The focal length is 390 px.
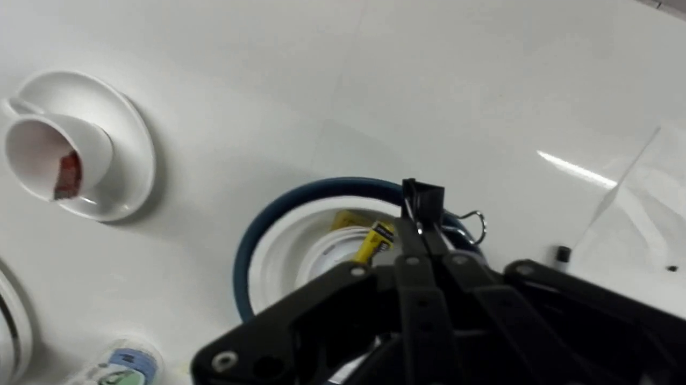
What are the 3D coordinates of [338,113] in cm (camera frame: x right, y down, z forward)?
(-0.3, -5.8, 28.9)

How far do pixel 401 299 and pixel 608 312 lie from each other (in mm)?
52

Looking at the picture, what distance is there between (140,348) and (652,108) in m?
0.47

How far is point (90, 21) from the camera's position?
295mm

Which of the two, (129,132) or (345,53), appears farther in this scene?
(129,132)

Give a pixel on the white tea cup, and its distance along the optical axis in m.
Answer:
(98, 151), 0.290 m

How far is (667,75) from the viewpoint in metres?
0.25

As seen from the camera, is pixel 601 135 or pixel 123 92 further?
pixel 123 92

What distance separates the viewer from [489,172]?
287mm

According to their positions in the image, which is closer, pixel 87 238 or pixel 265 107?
pixel 265 107

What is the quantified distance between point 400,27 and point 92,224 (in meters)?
0.31

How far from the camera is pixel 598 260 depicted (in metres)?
0.30

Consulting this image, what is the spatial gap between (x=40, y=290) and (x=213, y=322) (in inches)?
7.16

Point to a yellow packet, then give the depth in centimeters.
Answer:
(370, 245), 28.4 centimeters

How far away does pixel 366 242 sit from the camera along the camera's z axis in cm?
28.4

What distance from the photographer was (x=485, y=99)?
271mm

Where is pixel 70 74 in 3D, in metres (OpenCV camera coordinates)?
(-0.198, -0.086, 0.288)

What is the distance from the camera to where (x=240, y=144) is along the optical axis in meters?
0.31

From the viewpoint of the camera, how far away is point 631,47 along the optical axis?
0.811 feet
